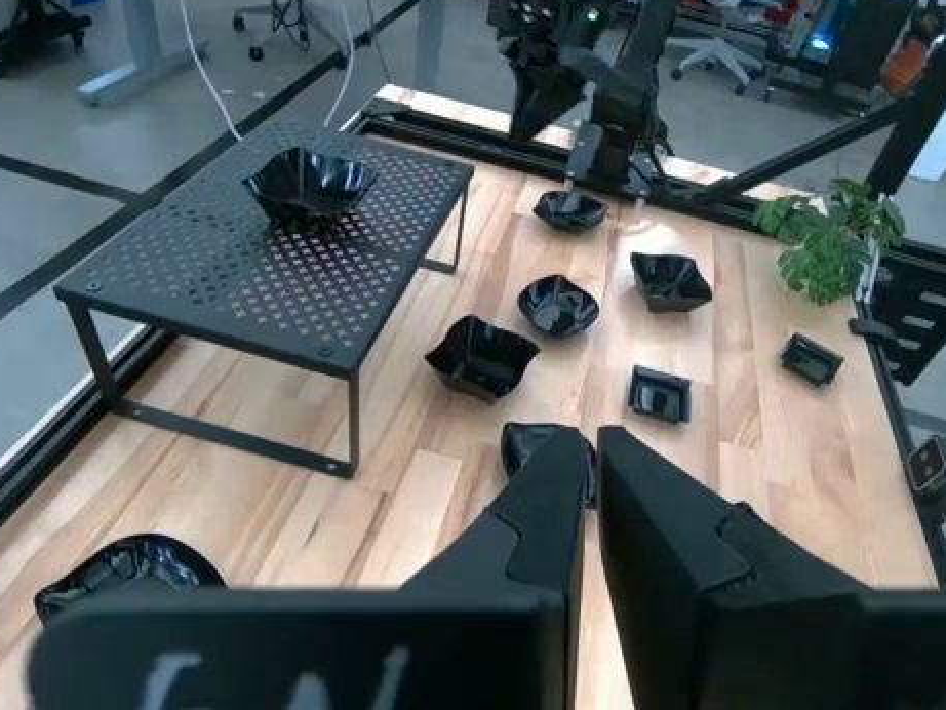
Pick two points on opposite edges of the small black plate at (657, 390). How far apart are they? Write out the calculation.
True size ≈ 6.1 cm
Edges: (630, 387), (690, 404)
Size in pixels = sqrt((690 - 630)^2 + (404 - 387)^2) = 62 px
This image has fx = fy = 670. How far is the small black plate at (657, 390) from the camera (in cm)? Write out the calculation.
Depth = focal length * true size / size in pixels = 670 * 6.1 / 62 = 65.9 cm
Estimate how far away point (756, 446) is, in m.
0.652
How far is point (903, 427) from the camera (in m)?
0.709
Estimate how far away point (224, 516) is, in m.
0.493
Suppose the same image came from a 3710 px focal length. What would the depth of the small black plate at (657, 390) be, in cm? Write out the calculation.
Depth = focal length * true size / size in pixels = 3710 * 6.1 / 62 = 365.0 cm
